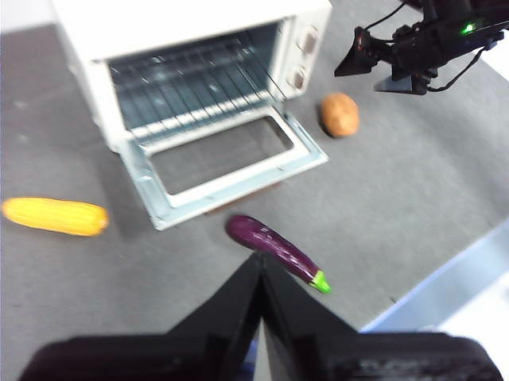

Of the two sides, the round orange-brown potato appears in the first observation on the right.
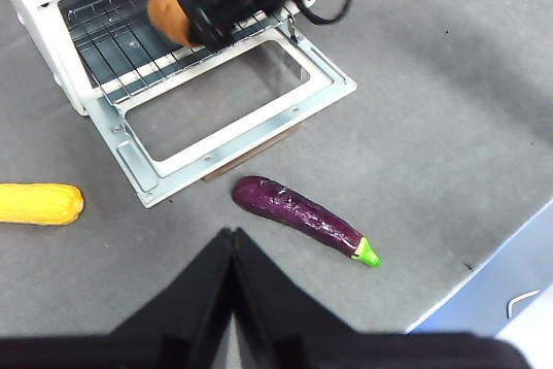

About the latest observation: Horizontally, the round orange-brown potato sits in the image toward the left.
